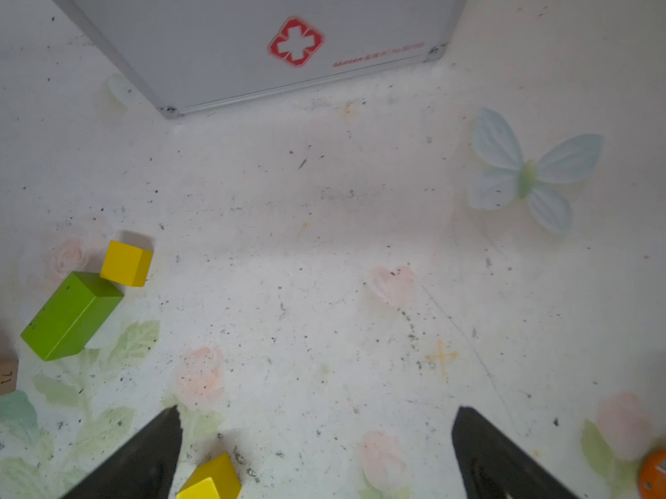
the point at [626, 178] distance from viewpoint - 10 in
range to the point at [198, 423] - 9 in
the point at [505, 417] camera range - 9 in
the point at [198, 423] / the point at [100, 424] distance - 3 in
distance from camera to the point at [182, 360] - 9 in
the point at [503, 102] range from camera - 10 in
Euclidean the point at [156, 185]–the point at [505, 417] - 14 in
